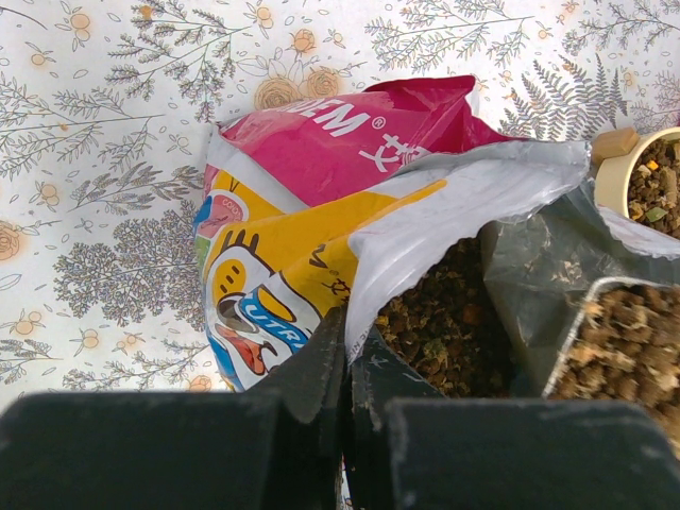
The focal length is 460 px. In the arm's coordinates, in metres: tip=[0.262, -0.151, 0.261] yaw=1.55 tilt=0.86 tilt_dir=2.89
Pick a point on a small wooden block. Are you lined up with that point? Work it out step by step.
Small wooden block: at (613, 143)
Where the gripper would land if lowered straight down: (277, 270)
Error right in the picture: about 0.306 m
Error up in the picture: about 0.116 m
Picture right, in the arm's axes = (cos(yaw), sin(yaw)) = (cos(1.55), sin(1.55)) = (0.021, 1.000)
Picture up, in the arm's axes = (-sin(yaw), cos(yaw)) = (-1.000, 0.021)
Move = error right * picture right + error up * picture up = 0.306 * (0.021, 1.000) + 0.116 * (-1.000, 0.021) = (-0.110, 0.308) m
New position = tip + move = (0.262, -0.151) + (-0.110, 0.308) = (0.152, 0.157) m
Distance to move = sqrt((-0.110)^2 + 0.308^2) = 0.327 m
Lined up (within 0.02 m)? 0.327 >= 0.02, so no
